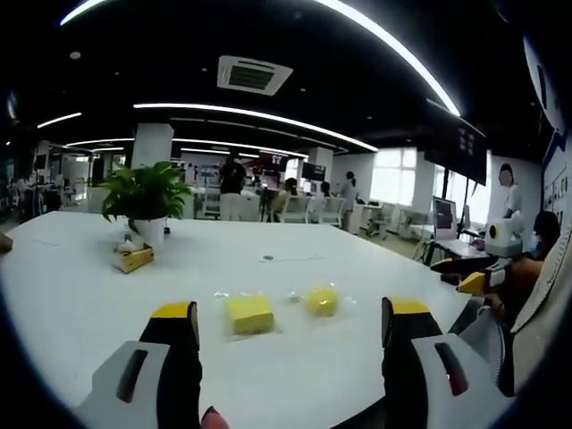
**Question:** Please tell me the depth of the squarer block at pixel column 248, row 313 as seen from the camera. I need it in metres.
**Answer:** 0.32 m.

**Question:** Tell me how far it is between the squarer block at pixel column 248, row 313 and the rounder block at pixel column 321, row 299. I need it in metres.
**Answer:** 0.17 m.

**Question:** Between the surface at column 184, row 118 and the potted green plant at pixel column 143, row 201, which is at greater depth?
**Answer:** The surface at column 184, row 118.

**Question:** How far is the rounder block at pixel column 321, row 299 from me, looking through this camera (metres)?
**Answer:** 0.41 m.

